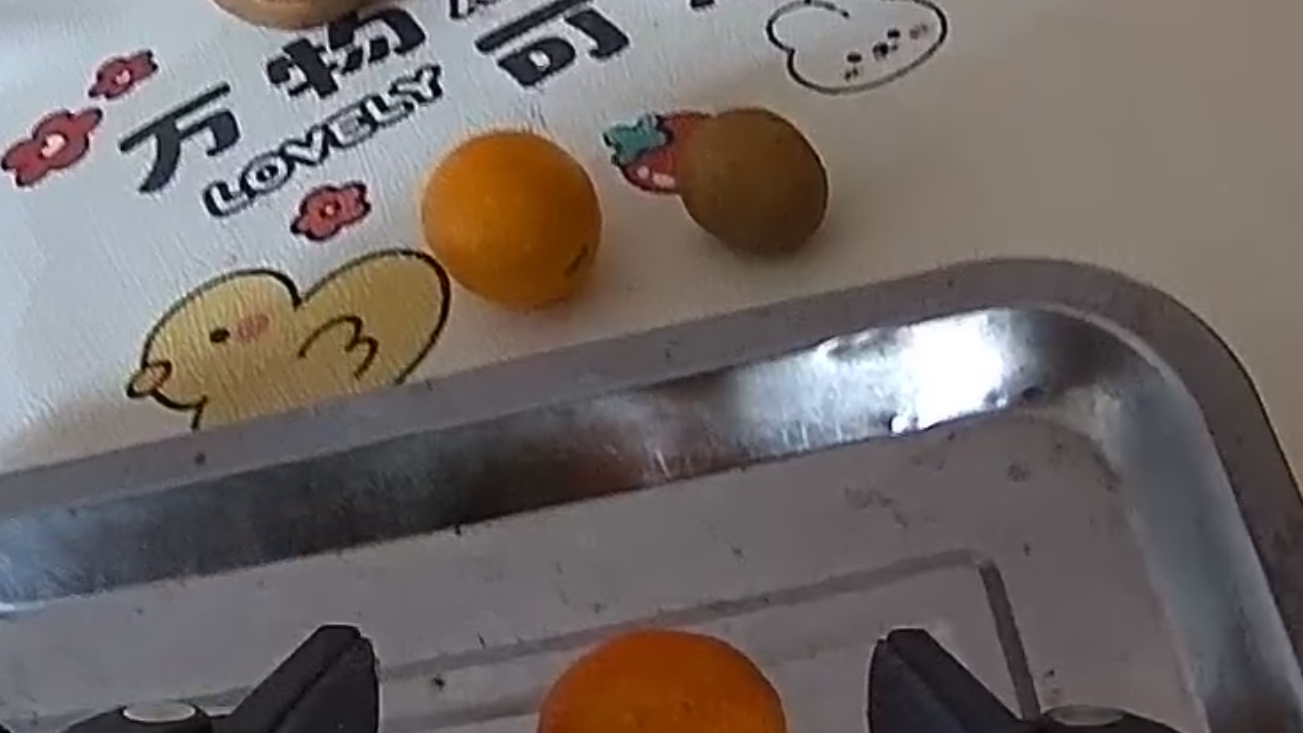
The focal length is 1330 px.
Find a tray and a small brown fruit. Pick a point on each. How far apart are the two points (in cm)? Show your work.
Tray: pixel (1035, 465), depth ≈ 20.2 cm
Small brown fruit: pixel (750, 178), depth ≈ 25.1 cm
Difference across the image ≈ 6.5 cm
Depth difference = 25.1 - 20.2 = 4.9 cm
Straight-line distance = √(difference across the image² + depth difference²) = √(6.5² + 4.9²) = 8.1 cm
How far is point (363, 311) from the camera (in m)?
0.277
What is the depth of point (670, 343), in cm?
21.4
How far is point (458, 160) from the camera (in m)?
0.256
